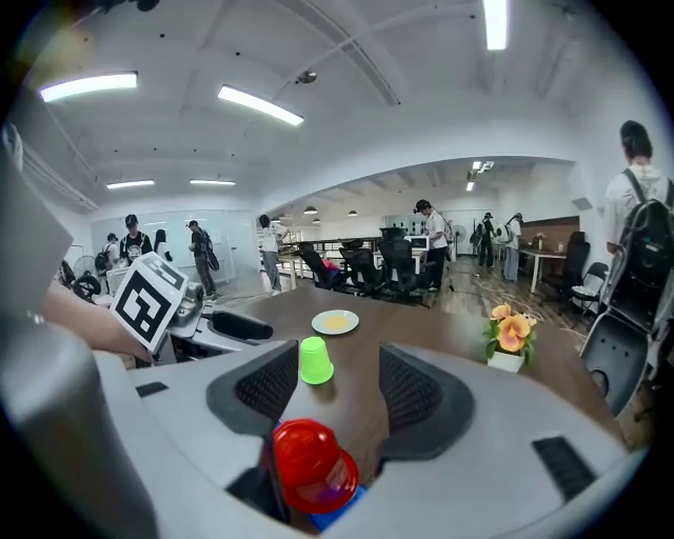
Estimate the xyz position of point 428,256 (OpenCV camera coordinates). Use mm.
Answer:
(1517, -179, 2478)

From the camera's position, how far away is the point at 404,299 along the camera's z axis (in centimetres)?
213.4

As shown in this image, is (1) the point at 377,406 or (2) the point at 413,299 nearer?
(1) the point at 377,406

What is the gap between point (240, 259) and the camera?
16.166 feet

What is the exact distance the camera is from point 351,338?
427mm

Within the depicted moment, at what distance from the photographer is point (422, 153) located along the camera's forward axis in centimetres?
195.8

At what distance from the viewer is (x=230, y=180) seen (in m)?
3.726

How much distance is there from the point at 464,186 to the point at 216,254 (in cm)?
813.7

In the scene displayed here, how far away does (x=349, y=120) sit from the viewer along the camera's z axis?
2.473m

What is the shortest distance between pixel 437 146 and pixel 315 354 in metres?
2.900

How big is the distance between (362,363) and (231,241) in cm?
577.2

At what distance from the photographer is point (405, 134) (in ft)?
6.611

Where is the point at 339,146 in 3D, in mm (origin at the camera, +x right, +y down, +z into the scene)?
(28, -2422, 2762)

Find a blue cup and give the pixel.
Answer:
[339,511]

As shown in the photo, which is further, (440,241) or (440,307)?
(440,241)

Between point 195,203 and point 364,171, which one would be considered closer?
point 364,171

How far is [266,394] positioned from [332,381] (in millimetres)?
280

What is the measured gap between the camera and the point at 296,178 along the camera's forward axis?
11.931ft
